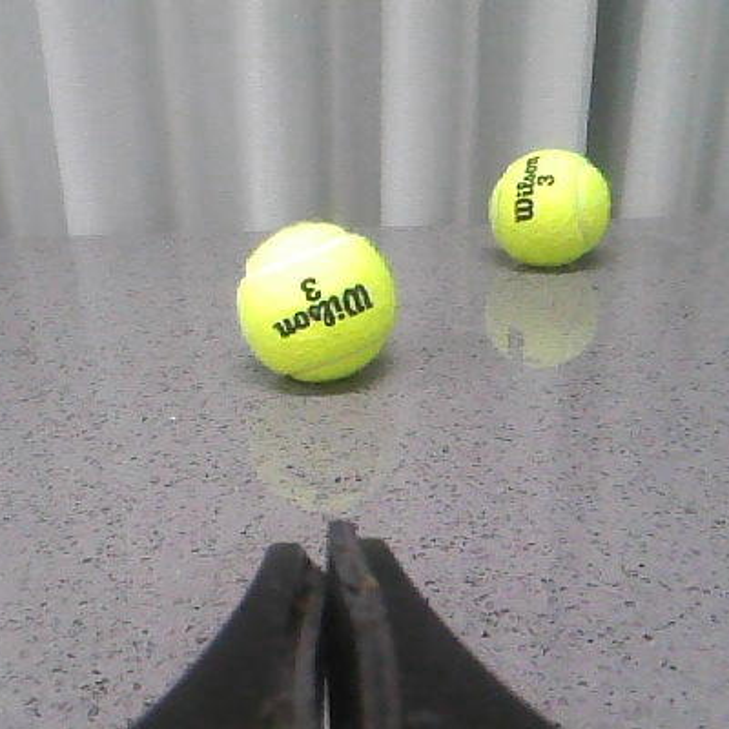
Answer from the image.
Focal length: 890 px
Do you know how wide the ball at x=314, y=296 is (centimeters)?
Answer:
6.6 cm
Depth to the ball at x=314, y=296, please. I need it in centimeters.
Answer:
35.9 cm
